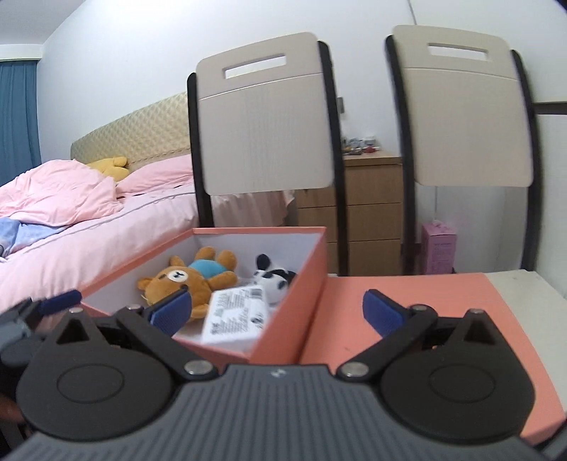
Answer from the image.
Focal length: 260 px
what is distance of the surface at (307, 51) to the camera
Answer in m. Around 0.448 m.
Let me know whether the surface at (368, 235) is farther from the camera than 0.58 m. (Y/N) Y.
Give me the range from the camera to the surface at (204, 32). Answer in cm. Around 121.6 cm.
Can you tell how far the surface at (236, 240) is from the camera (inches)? Around 21.1 in.
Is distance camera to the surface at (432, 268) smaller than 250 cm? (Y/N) Y.
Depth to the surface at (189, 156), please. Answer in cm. Around 107.6 cm.
